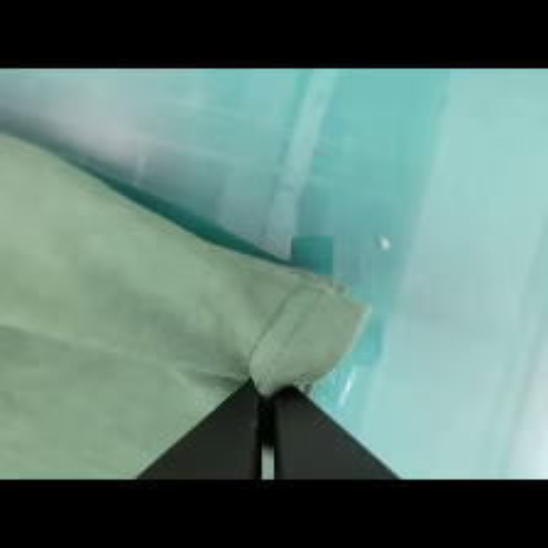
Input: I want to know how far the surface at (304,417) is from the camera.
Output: 13.7 centimetres
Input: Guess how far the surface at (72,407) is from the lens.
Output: 23.0 centimetres
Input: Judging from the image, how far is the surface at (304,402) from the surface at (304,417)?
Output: 1.0 centimetres
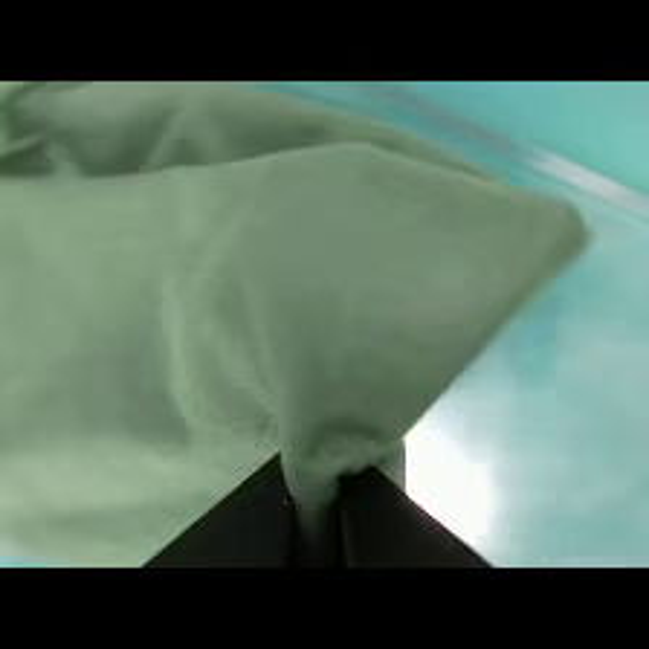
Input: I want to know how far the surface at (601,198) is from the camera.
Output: 24.8 centimetres
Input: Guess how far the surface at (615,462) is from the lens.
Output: 28.5 centimetres
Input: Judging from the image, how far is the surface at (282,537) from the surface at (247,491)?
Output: 2.2 centimetres
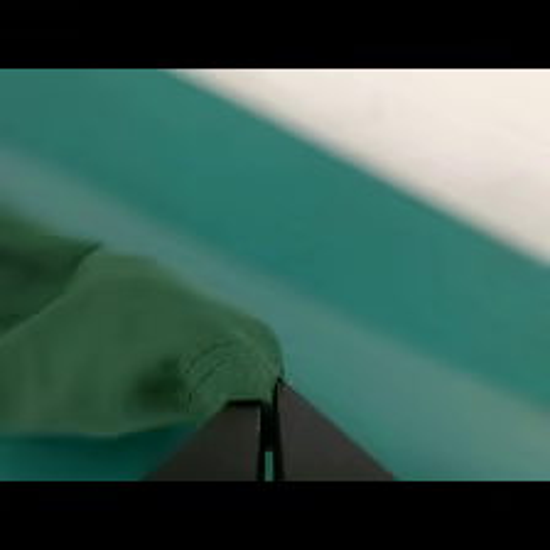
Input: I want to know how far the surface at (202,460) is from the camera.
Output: 11.2 centimetres
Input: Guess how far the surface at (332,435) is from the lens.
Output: 12.7 centimetres
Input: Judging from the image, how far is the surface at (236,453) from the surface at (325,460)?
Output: 1.8 centimetres
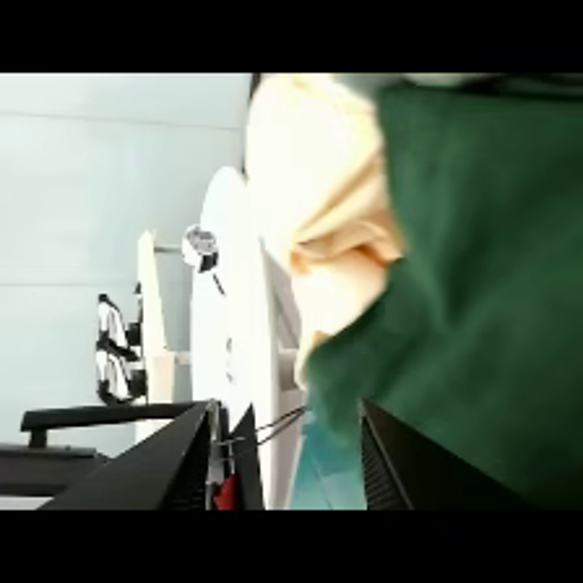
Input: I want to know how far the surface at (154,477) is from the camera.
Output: 11.7 centimetres
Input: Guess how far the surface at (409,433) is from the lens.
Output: 14.4 centimetres
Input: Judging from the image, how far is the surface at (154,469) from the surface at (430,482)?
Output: 5.6 centimetres
